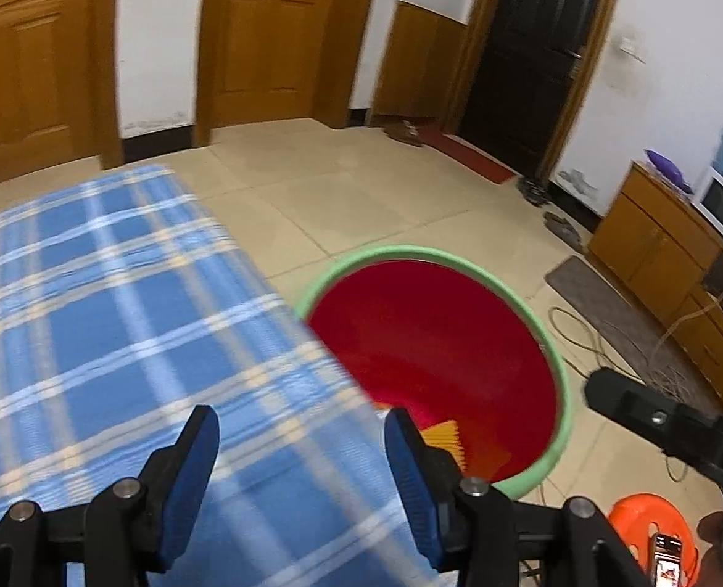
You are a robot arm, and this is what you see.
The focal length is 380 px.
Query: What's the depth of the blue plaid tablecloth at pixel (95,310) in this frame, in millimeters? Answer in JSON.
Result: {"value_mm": 203}
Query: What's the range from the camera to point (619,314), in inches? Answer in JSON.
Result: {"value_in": 57.4}
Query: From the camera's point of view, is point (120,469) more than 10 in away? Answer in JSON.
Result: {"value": false}
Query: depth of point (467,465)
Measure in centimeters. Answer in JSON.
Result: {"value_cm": 40.1}
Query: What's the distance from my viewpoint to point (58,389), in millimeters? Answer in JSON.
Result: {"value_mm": 157}
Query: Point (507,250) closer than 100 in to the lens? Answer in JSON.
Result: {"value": true}
